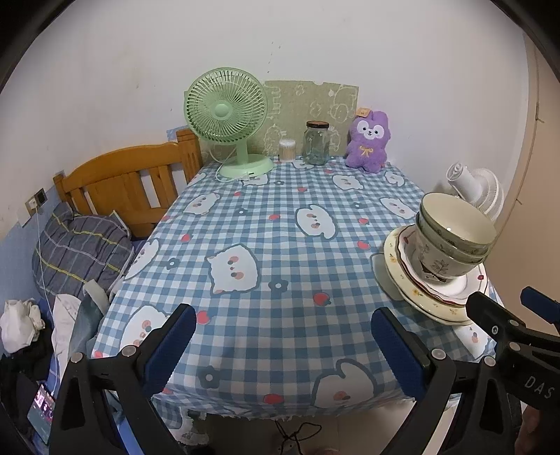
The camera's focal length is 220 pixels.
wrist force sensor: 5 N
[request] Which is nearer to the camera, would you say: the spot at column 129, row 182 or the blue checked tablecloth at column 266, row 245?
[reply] The blue checked tablecloth, it seems.
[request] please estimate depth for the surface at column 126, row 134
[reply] Approximately 0.608m.
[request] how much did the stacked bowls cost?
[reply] Can't tell the bowls' price from a photo.
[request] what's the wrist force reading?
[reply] 5 N
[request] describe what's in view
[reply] A table with a blue checked cloth holds a green fan, a glass jar, a purple plush and stacked bowls and plates, with a wooden bench-like piece to the left and black gripper parts in front.
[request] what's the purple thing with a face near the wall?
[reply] a plush toy
